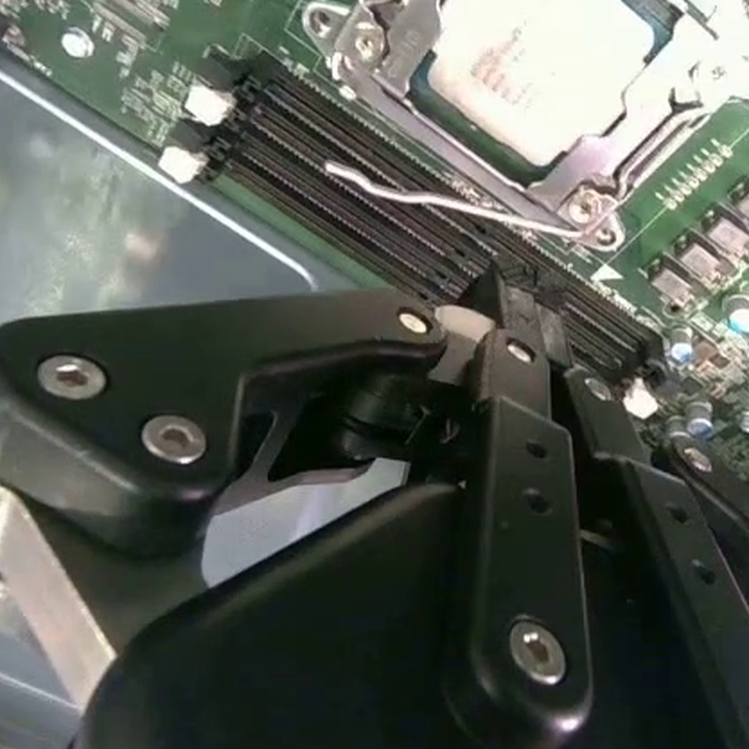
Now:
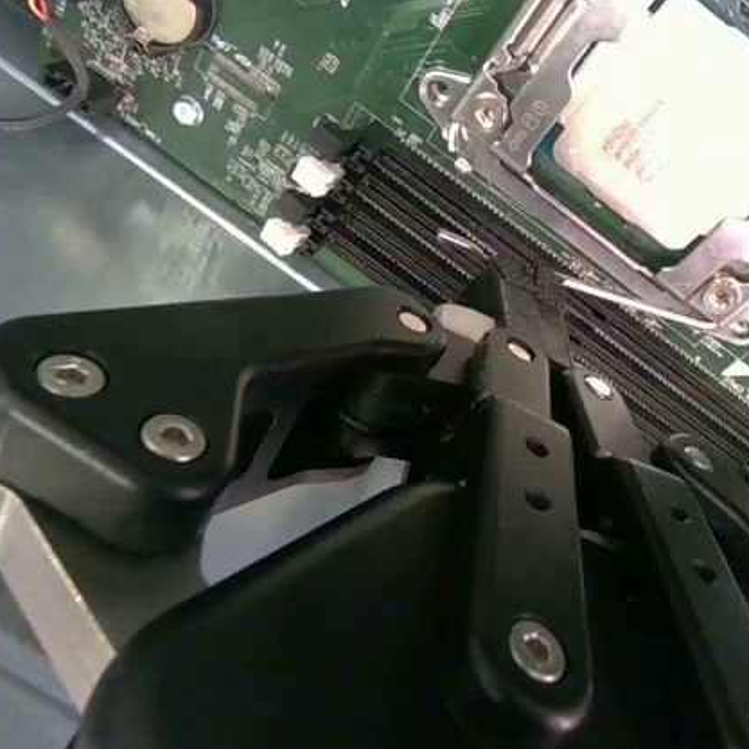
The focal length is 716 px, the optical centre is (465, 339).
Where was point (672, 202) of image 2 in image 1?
[536, 121]
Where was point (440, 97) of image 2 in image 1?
[323, 28]
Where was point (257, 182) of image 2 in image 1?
[153, 113]
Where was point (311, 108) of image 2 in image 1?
[200, 39]
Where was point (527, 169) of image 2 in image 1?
[406, 95]
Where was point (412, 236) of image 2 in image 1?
[306, 162]
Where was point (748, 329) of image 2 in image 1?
[610, 236]
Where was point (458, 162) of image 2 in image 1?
[344, 90]
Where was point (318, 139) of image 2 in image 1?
[209, 69]
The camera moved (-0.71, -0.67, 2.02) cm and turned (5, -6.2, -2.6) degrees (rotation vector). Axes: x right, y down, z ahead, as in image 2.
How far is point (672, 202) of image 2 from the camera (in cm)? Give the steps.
Same point in image 1: (536, 121)
Lens distortion: small
Corrected for the turn = (536, 121) rotated by (-5, 6.2, 2.6) degrees = (621, 190)
Shift in x = 621 − 672 = -51 px
Pixels from centre = 621 − 465 = 156 px
Depth = (focal length × move right − pixels from centre × move ahead) ÷ shift = (716 × (-0.71) − 156 × 2.02) ÷ (-51) = (-508.36 − 315.12) ÷ (-51) = -823.48 ÷ (-51) = 16.1 cm
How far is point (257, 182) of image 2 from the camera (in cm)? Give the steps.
Same point in image 1: (153, 113)
Lens distortion: small
Corrected for the turn = (153, 113) rotated by (-5, 6.2, 2.6) degrees = (256, 176)
Shift in y = 176 − 182 = -6 px, too small to triangulate
Estimated depth ≈ 19.3 cm
